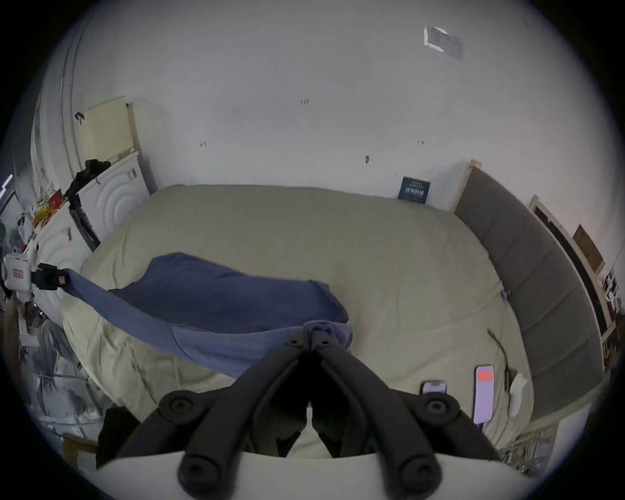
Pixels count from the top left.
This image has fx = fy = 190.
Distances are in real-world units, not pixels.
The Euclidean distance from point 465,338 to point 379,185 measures 85.8 centimeters.
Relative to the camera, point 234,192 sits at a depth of 92.6 centimeters.
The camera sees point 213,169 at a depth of 101.1 centimeters.
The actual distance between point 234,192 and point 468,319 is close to 115.9 centimeters.
